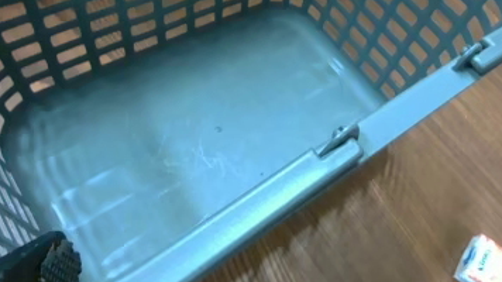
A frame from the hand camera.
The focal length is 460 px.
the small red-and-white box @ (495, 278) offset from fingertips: 7.3 in to the right, 11.1 in down, 9.8 in forward
